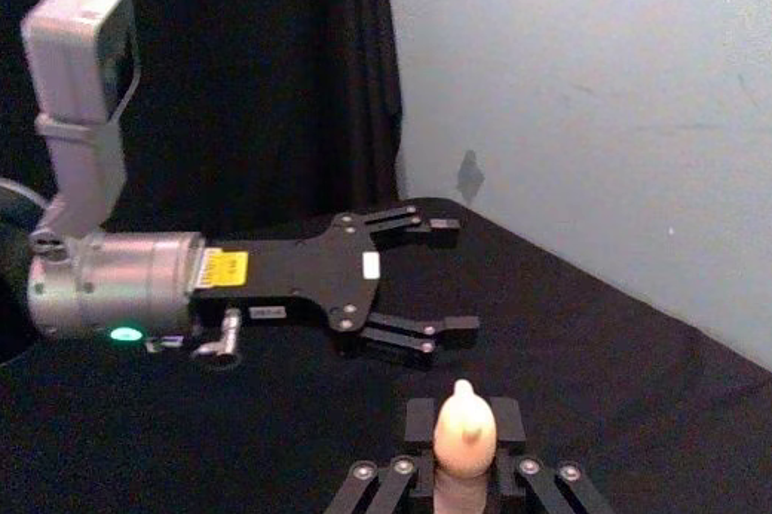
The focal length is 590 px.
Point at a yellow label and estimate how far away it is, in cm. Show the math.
Position in the image: (224, 268)
Opposite edges: (203, 267), (245, 272)
Apparent span = √((245 − 203)² + (272 − 267)²) = 42 px
Physical span ≈ 2.3 cm
Distance from the camera = focal length × physical span / apparent span = 590 × 2.3 / 42 = 32.3 cm
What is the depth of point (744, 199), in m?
0.43
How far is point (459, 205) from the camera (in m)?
0.82
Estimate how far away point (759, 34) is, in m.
0.39
